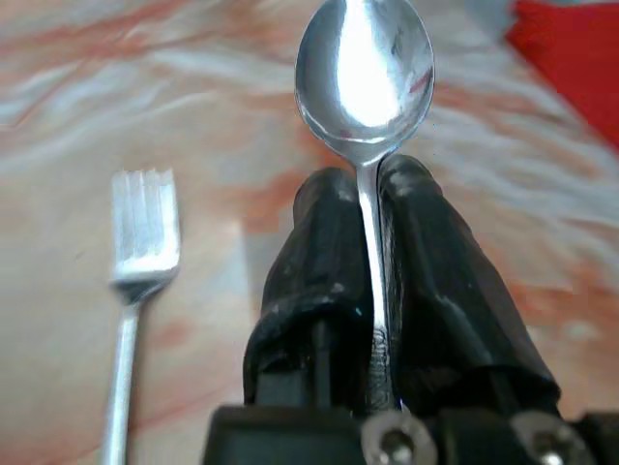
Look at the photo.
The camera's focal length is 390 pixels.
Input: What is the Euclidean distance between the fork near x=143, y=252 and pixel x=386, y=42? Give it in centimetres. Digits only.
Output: 11.4
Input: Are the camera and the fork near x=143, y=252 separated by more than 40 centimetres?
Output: nope
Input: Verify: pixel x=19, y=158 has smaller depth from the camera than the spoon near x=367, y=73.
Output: nope
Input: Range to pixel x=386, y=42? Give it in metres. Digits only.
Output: 0.106
